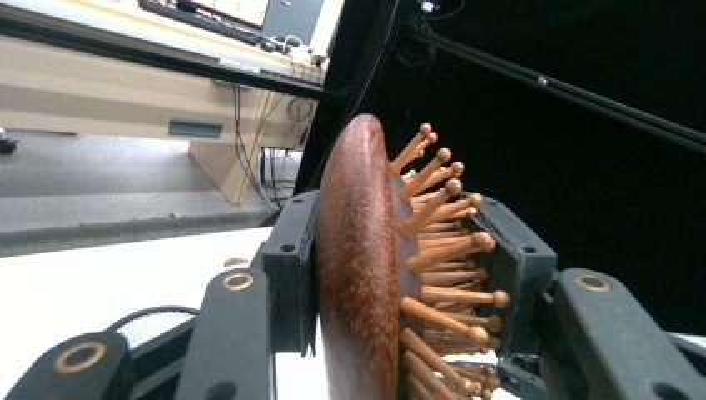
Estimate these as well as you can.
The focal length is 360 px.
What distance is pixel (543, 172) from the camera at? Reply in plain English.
From the lens, pixel (543, 172) is about 44.4 inches away.
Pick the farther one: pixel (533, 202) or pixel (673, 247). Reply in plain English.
In this photo, of pixel (533, 202) and pixel (673, 247), the more distant one is pixel (533, 202).
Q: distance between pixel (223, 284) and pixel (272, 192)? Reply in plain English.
distance from pixel (223, 284) to pixel (272, 192) is roughly 75.5 inches
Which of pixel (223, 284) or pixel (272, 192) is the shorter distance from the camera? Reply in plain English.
The nearer to the camera, of pixel (223, 284) and pixel (272, 192), is pixel (223, 284).
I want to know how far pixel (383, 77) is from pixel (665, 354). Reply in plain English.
The real-world distance between pixel (383, 77) and pixel (665, 354) is approximately 58.5 inches.
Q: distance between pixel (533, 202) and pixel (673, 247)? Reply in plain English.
As the crow flies, pixel (533, 202) to pixel (673, 247) is 14.1 inches.
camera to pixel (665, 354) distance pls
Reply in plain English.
The distance between the camera and pixel (665, 354) comes out to 2.1 inches.
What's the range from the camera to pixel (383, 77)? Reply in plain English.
Relative to the camera, pixel (383, 77) sits at a depth of 56.9 inches.
